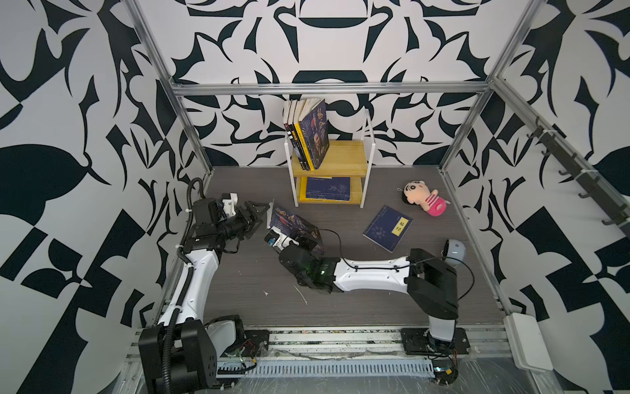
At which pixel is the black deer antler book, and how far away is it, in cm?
(304, 160), 89.9 cm
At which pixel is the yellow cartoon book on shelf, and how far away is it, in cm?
(303, 196), 105.7 cm
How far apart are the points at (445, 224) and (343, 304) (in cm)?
54.2
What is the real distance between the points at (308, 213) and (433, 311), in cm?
66.6
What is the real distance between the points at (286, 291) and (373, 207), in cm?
49.9
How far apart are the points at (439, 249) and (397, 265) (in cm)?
53.7
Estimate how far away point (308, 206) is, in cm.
108.5
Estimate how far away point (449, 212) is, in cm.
105.0
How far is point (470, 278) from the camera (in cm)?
49.0
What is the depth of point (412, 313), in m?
0.819
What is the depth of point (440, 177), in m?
1.244
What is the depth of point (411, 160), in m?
1.275
